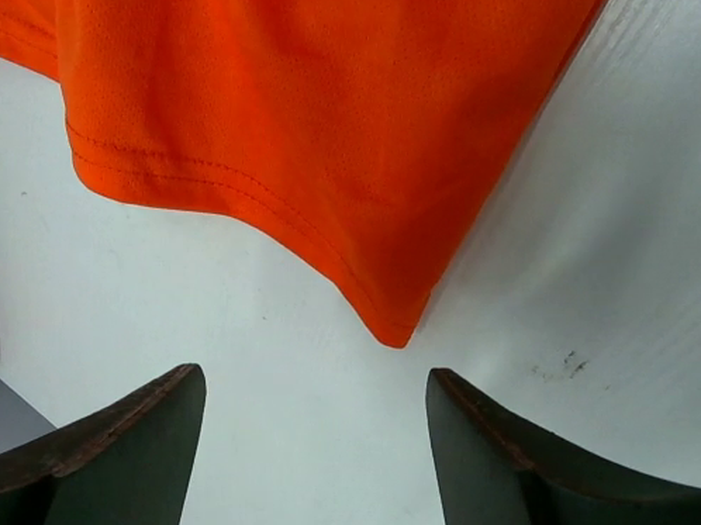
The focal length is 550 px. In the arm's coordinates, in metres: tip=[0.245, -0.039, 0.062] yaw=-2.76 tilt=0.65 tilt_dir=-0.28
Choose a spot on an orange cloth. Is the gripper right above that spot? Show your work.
Orange cloth: at (342, 109)
Where the gripper would land: (379, 317)
Offset right in the picture ≈ -0.011 m
Offset up in the picture ≈ 0.064 m
Picture right, in the arm's axes = (cos(yaw), sin(yaw)) = (cos(-2.76), sin(-2.76)) = (-0.928, -0.372)
Picture up, in the arm's axes = (-sin(yaw), cos(yaw)) = (0.372, -0.928)
Move = offset right · picture right + offset up · picture up = -0.011 · (-0.928, -0.372) + 0.064 · (0.372, -0.928) = (0.034, -0.055) m
Target = tip + move = (0.245, -0.039) + (0.034, -0.055) = (0.279, -0.094) m
Distance to move = √(0.034² + (-0.055)²) = 0.065 m
Lined up (within 0.02 m)? 0.065 ≥ 0.02, so no
